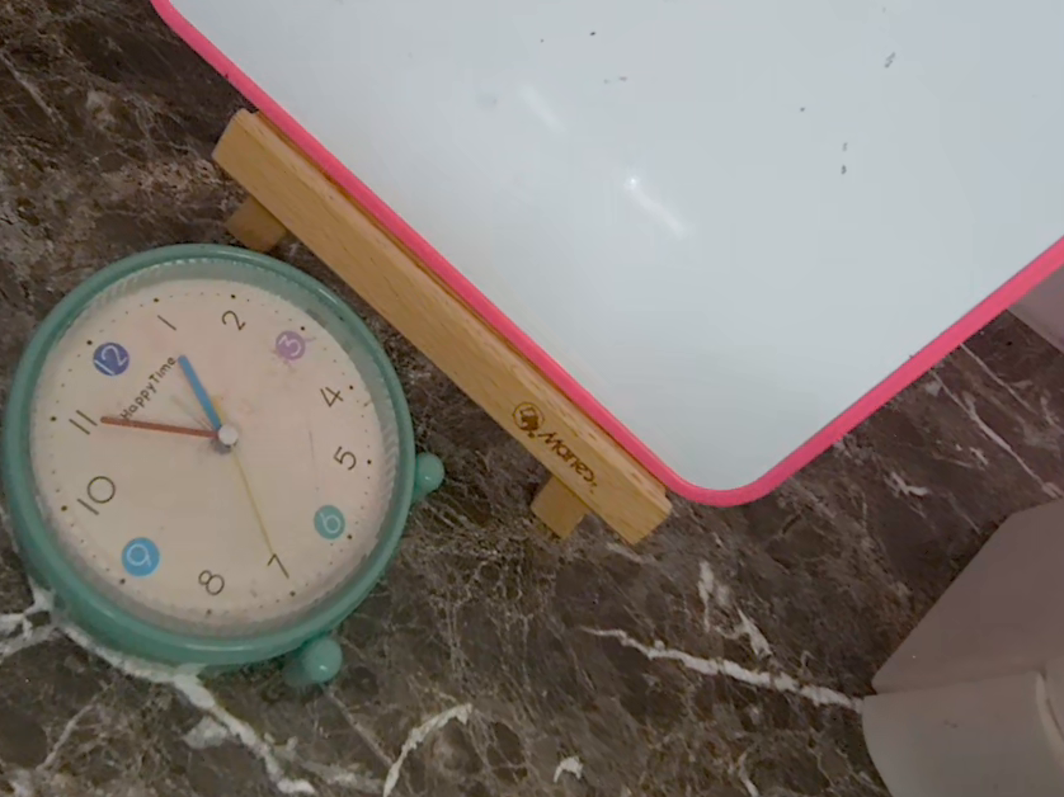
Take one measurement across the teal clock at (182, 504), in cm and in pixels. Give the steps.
Physical size ≈ 12.1 cm
Edges: (107, 644), (305, 280)
Size in the image = sqrt((305 - 107)^2 + (644 - 280)^2) = 414 px
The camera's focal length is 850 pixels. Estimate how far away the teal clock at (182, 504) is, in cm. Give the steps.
Depth = focal length * physical size / size in the image = 850 * 12.1 / 414 = 24.8 cm
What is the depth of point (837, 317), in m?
0.251
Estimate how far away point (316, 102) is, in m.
0.279
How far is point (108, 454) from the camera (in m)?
0.248
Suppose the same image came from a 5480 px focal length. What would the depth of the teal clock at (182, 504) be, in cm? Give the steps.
Depth = focal length * physical size / size in the image = 5480 * 12.1 / 414 = 160.2 cm
